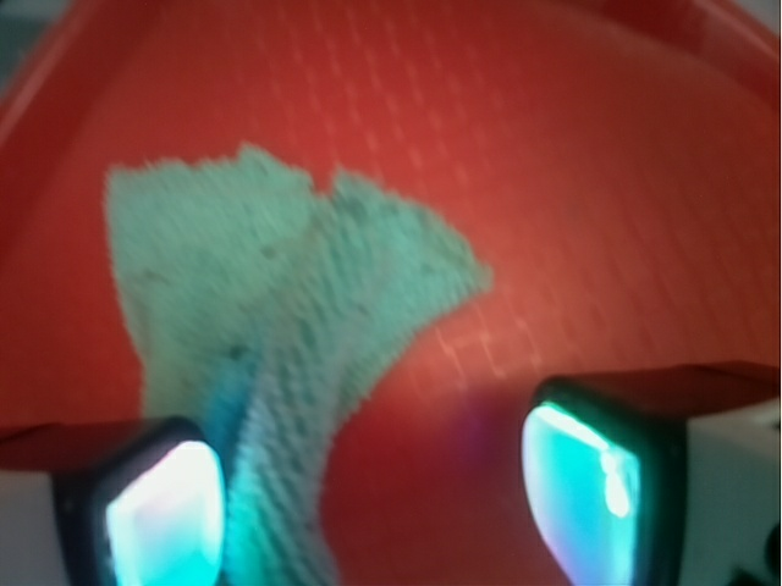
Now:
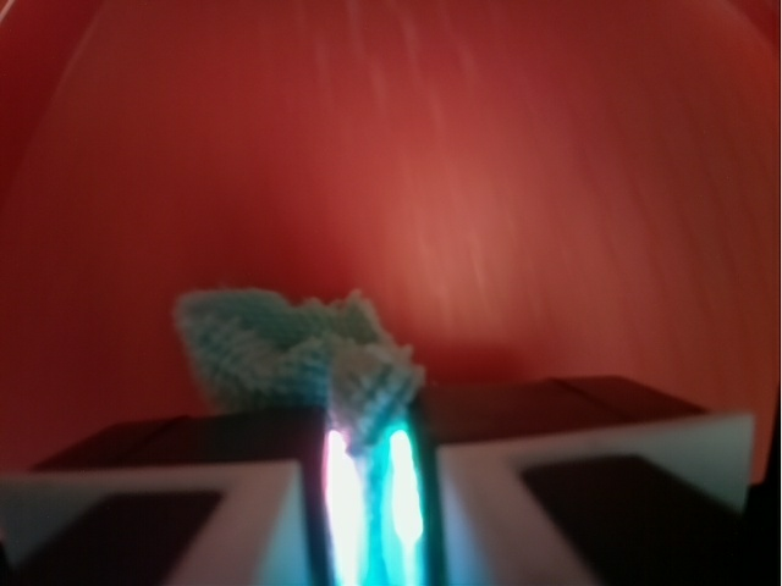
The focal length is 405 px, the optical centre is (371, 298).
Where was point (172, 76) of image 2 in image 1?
[176, 101]
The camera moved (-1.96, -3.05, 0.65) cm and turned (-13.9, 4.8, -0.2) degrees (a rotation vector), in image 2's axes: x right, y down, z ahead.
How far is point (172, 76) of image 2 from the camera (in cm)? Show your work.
In image 1: (176, 101)
Lens distortion: too large to triangulate
Depth by eye ≈ 7.5 cm
